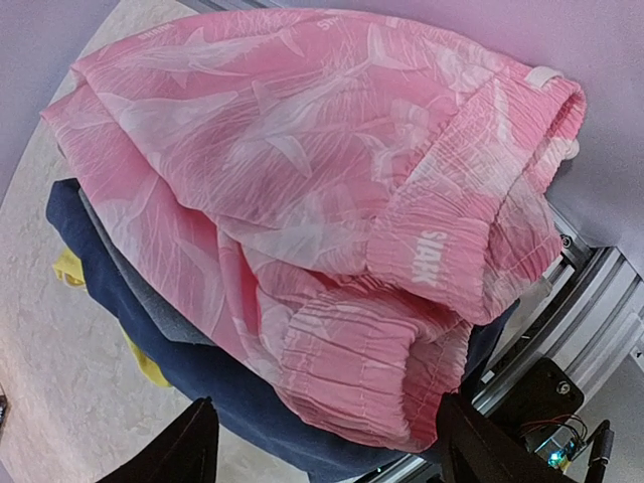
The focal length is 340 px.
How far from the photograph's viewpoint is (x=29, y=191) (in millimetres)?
422

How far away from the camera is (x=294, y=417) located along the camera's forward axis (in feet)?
0.431

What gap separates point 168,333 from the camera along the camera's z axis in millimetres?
134

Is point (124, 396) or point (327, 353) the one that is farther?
point (124, 396)

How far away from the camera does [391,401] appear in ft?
0.290

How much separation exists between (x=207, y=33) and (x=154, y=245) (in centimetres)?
14.1

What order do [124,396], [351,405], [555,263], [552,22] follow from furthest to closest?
[124,396] → [555,263] → [552,22] → [351,405]

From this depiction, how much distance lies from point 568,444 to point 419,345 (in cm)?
29.5

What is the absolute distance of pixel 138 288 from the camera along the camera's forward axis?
0.443 feet

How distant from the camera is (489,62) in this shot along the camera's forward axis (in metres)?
0.155

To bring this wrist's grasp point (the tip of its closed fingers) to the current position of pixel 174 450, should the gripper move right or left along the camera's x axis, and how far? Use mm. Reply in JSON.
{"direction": "left", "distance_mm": 36}

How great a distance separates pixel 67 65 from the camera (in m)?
0.417

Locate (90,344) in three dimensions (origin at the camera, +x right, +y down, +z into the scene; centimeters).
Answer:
(-31.2, 13.9, 37.1)

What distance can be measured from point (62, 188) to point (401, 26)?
9.26 inches

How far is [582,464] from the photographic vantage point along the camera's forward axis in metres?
0.227

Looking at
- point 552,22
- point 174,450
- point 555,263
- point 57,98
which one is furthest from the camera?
point 57,98

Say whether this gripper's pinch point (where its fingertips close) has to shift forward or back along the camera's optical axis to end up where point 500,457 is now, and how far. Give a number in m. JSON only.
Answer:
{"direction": "back", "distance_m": 0.037}

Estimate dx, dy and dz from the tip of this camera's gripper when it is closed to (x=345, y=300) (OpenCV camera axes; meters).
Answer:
(0.006, -0.033, 0.019)

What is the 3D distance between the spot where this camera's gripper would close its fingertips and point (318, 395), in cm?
0.7

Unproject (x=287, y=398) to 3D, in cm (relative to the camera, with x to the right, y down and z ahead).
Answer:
(-1.2, 5.2, 10.3)

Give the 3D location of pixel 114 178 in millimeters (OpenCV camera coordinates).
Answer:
(-99, -29, 139)

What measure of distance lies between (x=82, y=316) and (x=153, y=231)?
0.364 metres

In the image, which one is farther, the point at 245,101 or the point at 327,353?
the point at 245,101

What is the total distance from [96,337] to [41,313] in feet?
0.486

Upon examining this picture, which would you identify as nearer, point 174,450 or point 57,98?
point 174,450

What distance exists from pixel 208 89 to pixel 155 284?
100 mm

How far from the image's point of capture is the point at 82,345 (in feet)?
1.230
